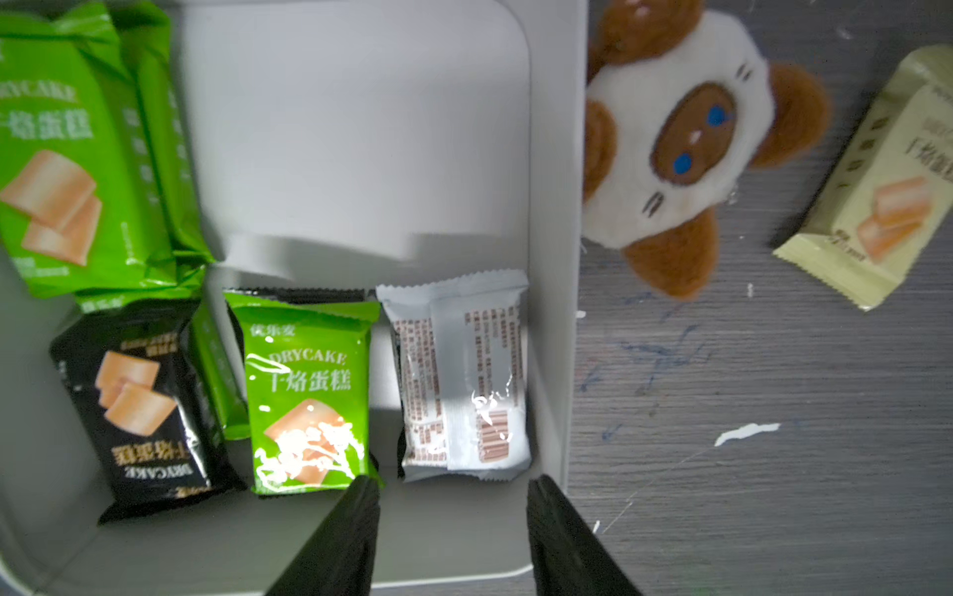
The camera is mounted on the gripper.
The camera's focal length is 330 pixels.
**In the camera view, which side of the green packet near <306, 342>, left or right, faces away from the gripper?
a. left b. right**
a

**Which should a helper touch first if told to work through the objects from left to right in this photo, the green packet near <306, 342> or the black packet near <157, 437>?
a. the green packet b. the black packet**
b

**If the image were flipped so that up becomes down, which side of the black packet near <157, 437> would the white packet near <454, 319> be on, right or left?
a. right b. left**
a

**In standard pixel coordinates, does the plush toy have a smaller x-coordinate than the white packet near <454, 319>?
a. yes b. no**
b

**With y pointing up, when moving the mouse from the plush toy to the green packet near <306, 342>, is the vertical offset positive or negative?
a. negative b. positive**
a

